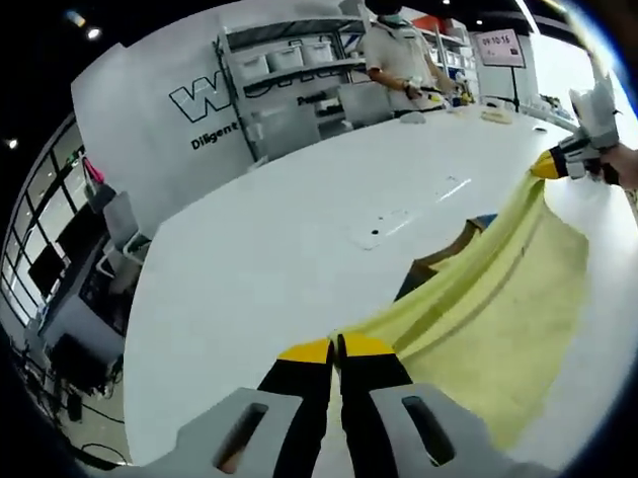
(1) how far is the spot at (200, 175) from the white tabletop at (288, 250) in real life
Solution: 218.4 cm
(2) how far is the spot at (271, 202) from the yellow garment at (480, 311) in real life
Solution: 43.2 cm
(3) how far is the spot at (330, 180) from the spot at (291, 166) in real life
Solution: 22.0 cm
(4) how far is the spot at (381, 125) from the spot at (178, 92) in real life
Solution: 207.1 cm
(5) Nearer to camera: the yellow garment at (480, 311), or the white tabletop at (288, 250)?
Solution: the yellow garment
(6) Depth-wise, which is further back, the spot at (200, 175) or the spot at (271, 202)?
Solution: the spot at (200, 175)
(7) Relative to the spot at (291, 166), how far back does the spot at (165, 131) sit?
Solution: 93.5 cm
